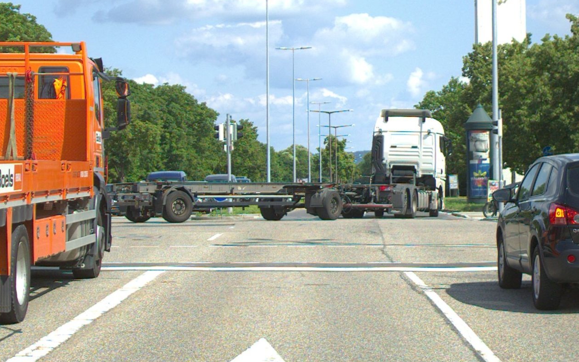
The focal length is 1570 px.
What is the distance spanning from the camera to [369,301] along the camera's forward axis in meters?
17.1

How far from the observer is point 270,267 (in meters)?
22.1

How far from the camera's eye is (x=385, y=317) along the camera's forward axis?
15.1 metres

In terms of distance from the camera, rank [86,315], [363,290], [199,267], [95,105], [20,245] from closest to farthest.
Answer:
[20,245] → [86,315] → [363,290] → [95,105] → [199,267]

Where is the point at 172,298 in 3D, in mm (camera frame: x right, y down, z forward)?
(-1312, 1305, 17489)

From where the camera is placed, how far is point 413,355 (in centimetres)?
1223

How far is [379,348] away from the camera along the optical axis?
1283 cm

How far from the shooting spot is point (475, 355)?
40.2ft

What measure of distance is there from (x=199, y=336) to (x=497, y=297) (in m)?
4.85

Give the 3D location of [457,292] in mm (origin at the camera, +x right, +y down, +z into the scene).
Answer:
(1939, 1270, 18046)

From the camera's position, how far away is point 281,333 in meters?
13.8

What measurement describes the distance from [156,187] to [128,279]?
76.6 ft

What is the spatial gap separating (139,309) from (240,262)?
7.25 meters

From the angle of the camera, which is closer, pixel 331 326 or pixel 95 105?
pixel 331 326

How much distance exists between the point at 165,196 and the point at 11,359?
1218 inches

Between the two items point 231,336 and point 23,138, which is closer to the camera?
point 231,336

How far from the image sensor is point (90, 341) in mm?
13427

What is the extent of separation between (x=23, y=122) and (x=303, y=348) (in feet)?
25.5

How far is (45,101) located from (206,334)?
6.59 meters

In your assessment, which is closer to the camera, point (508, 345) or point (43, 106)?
point (508, 345)

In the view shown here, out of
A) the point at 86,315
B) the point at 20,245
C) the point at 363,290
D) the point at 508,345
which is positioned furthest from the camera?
the point at 363,290

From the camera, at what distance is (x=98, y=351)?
12618 millimetres

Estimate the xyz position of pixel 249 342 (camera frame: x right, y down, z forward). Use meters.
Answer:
(-0.33, 1.33, 13.08)
